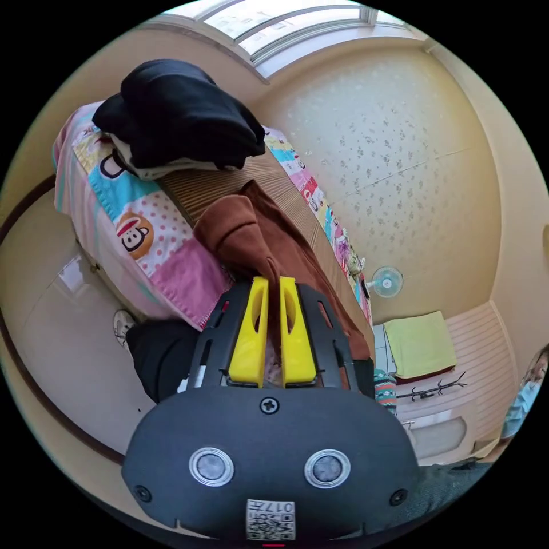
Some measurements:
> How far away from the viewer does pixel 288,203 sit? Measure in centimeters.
65.3 centimeters
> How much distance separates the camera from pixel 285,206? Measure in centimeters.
61.8 centimeters
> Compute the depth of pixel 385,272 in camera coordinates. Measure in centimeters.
147.6 centimeters
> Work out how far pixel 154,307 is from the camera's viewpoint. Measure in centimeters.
24.2 centimeters
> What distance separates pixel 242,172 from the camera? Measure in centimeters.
44.6 centimeters
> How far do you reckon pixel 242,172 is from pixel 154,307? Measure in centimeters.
46.0 centimeters
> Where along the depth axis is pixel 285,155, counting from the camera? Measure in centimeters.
93.4 centimeters
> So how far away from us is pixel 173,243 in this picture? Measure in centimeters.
21.4 centimeters
